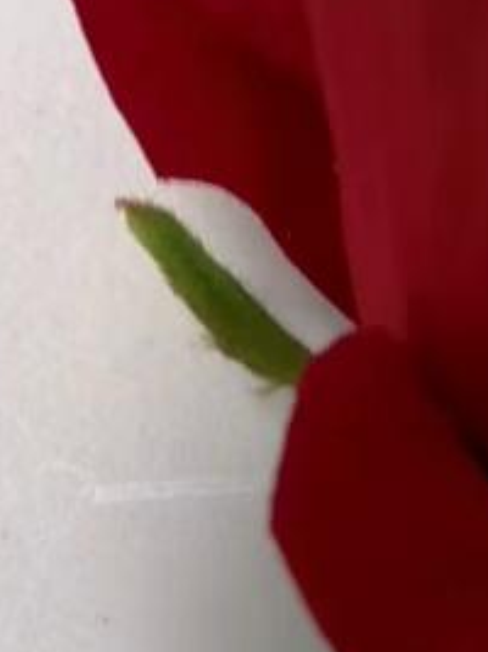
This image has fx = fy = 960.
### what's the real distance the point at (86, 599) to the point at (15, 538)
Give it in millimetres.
I'd say 10 millimetres.

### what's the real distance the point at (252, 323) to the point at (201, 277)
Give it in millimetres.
I'd say 6 millimetres.

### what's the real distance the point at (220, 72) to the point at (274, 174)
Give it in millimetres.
I'd say 10 millimetres.

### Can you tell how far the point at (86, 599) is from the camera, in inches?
That's 3.9 inches.

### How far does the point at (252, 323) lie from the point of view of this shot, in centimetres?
The camera is 9.1 centimetres from the point at (252, 323).

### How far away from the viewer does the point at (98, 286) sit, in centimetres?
9.5 centimetres from the camera.

